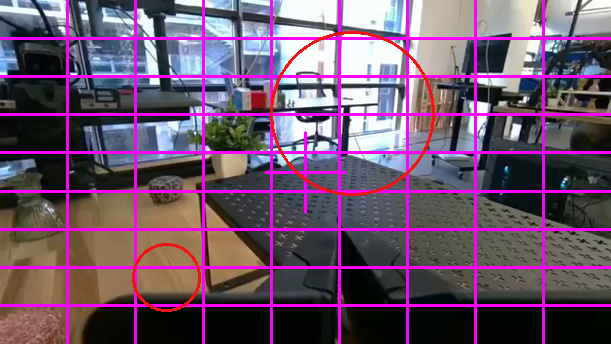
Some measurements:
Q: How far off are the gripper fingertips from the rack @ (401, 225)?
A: Around 15.5cm to the rack @ (401, 225).
